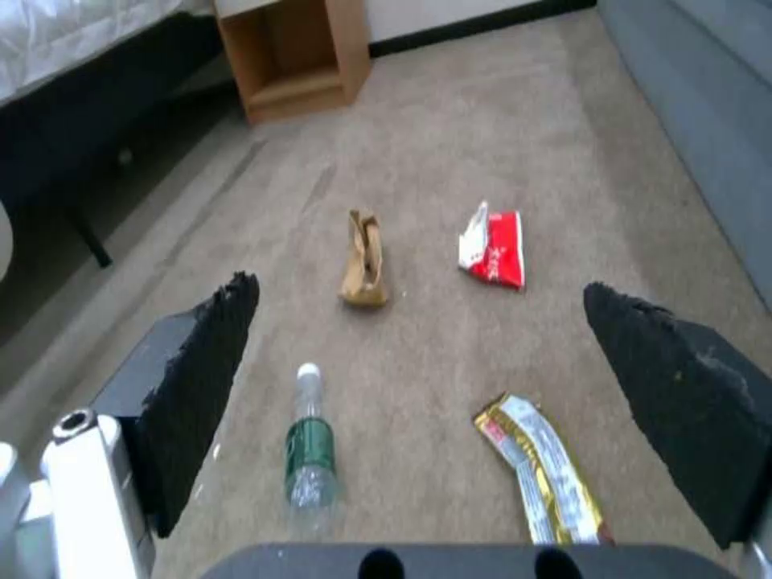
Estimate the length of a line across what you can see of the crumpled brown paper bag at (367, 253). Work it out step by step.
Real span ≈ 15.2 cm
Endpoints: (361, 307), (373, 215)
Span in pixels = sqrt((373 - 361)^2 + (307 - 215)^2) = 93 px
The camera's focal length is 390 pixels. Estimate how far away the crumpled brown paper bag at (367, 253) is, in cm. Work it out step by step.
Distance = focal length * real span / span in pixels = 390 * 15.2 / 93 = 63.7 cm
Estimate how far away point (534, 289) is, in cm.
59.9
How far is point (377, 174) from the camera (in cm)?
95.6
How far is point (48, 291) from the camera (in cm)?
98.6
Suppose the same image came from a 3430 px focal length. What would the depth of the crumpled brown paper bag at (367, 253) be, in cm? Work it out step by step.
Distance = focal length * real span / span in pixels = 3430 * 15.2 / 93 = 560.6 cm
